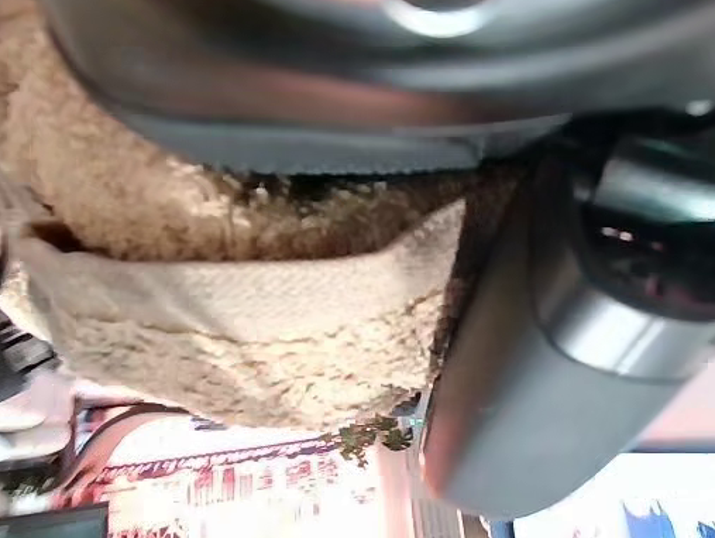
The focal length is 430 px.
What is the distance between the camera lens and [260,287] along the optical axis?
7.7 cm

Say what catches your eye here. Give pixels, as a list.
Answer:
- cloth [223, 311]

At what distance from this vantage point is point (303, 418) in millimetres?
99

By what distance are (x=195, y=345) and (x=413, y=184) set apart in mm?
54

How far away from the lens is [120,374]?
99mm

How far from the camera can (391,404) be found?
0.10 metres

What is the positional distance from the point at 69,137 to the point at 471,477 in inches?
3.88

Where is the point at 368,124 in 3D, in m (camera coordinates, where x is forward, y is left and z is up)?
(0.063, -0.002, 0.020)

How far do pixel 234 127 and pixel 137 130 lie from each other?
0.01 meters

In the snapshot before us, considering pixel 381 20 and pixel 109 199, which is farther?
pixel 109 199

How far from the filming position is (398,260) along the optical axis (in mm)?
73

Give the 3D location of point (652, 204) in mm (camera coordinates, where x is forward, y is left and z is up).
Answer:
(57, -41, 9)

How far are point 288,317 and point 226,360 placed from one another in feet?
0.06

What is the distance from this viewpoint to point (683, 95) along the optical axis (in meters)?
0.05

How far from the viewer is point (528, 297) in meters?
0.06

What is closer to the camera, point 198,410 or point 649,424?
point 649,424

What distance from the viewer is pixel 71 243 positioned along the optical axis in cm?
8.6

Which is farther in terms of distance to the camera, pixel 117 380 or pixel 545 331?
pixel 117 380
